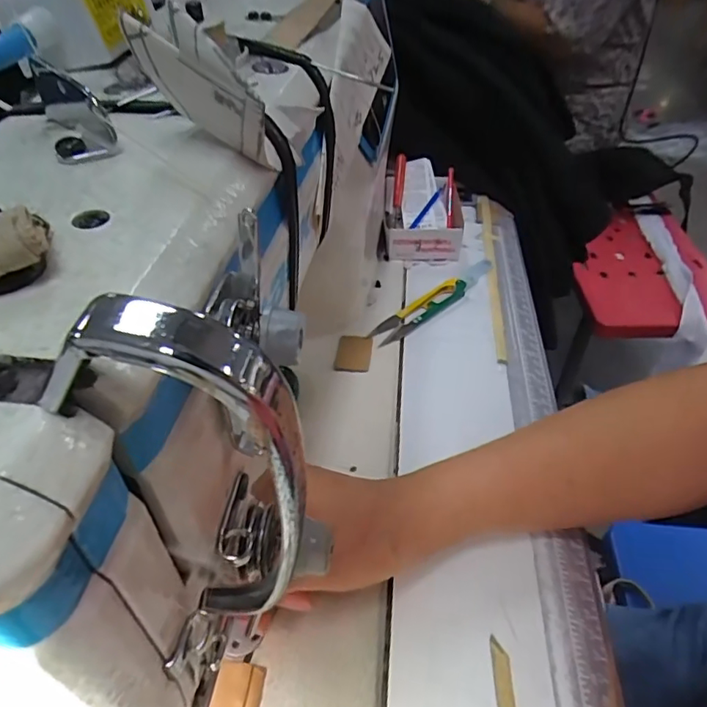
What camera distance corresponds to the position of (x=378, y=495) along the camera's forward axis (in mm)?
275

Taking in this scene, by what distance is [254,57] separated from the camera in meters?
0.214

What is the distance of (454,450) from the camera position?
418mm

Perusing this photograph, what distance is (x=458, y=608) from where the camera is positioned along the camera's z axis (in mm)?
288

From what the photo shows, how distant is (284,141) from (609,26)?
1.167m

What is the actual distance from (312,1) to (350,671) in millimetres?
314

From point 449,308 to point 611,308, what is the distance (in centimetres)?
67.0

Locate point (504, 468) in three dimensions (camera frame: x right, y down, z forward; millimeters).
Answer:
(80, 60, 293)

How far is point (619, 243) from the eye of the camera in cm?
106.5

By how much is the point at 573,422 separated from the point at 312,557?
19.3 centimetres

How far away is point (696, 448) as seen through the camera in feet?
0.969

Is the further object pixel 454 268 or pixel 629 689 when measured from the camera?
pixel 454 268

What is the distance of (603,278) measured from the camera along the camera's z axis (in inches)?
39.54

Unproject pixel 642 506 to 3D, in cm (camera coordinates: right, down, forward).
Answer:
(16.0, 8.4, 30.7)

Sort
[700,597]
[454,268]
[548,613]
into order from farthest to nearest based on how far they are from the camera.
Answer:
1. [700,597]
2. [454,268]
3. [548,613]

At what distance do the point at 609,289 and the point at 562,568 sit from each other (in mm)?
815

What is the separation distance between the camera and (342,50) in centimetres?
23.4

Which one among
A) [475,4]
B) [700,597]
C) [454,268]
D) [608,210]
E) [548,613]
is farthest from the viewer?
[608,210]

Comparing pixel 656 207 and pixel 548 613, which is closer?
pixel 548 613

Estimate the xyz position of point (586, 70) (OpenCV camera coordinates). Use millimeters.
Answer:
(464, -564, 1106)

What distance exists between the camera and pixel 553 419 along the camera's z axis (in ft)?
1.045

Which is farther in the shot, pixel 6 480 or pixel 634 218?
pixel 634 218

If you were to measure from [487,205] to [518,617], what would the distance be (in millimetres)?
416
